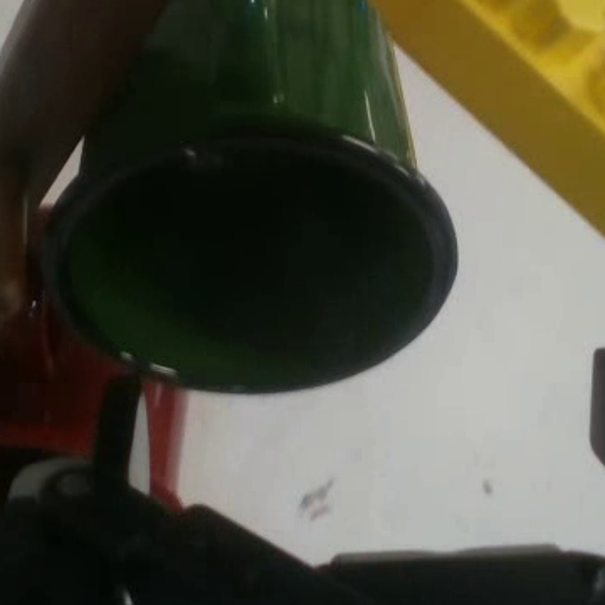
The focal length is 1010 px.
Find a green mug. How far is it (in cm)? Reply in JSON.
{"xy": [249, 237], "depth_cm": 27.6}
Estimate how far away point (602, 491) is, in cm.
52.7
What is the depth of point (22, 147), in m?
0.241
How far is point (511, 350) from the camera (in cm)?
55.2
